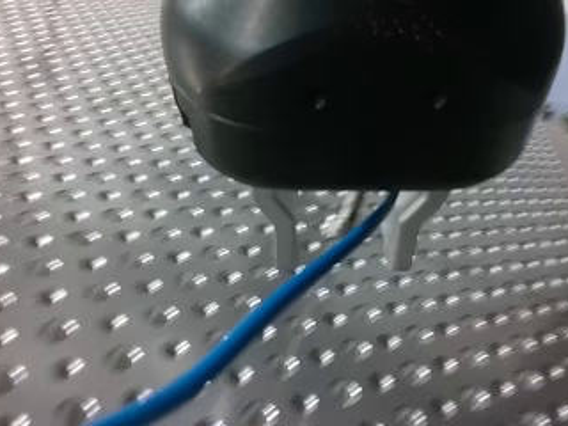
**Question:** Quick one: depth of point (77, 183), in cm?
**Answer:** 21.6 cm

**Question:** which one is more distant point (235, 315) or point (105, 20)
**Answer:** point (105, 20)

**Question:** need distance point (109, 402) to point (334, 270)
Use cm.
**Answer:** 10.2 cm

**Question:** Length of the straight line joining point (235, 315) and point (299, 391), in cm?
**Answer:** 3.4 cm

